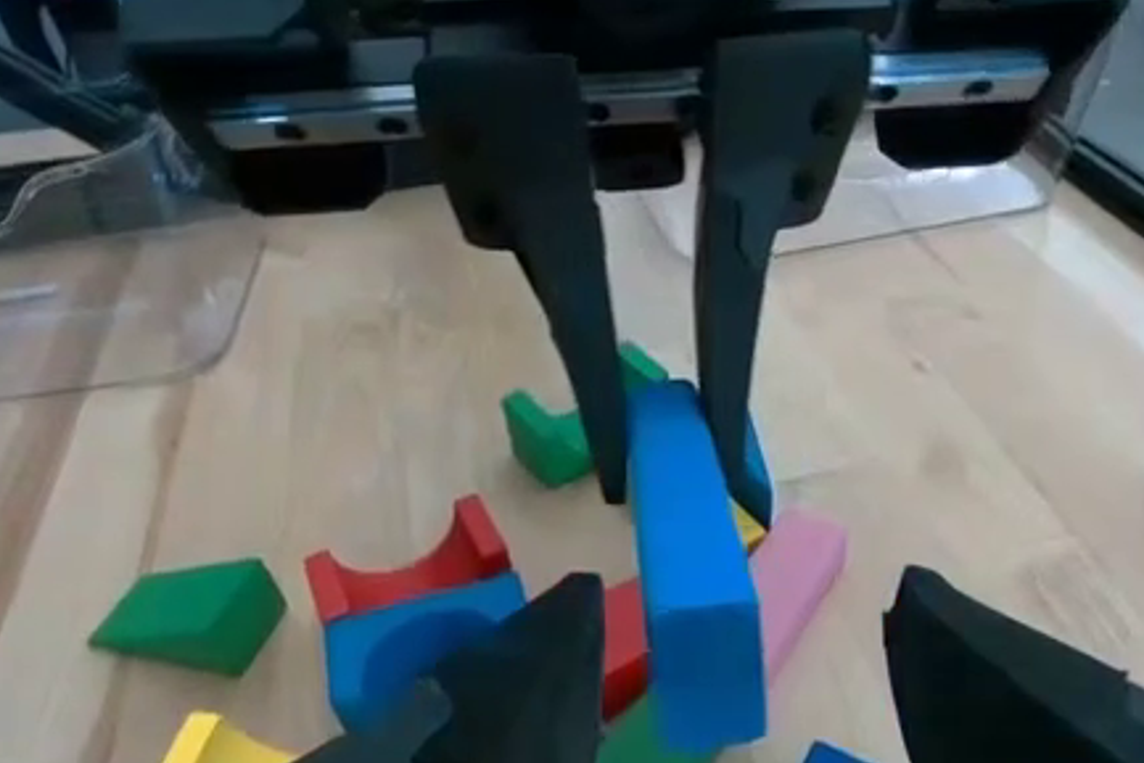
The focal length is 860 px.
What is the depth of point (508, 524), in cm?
32.3
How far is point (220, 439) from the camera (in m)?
0.362
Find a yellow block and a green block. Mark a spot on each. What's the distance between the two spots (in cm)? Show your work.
Yellow block: pixel (212, 751), depth ~ 23.0 cm
Green block: pixel (196, 613), depth ~ 26.9 cm
Offset across the image ~ 4.0 cm
Depth offset = 26.9 - 23.0 = 3.9 cm
Distance = sqrt(offset across the image**2 + depth offset**2) = sqrt(4.0**2 + 3.9**2) = 5.6 cm
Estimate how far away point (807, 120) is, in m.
0.155
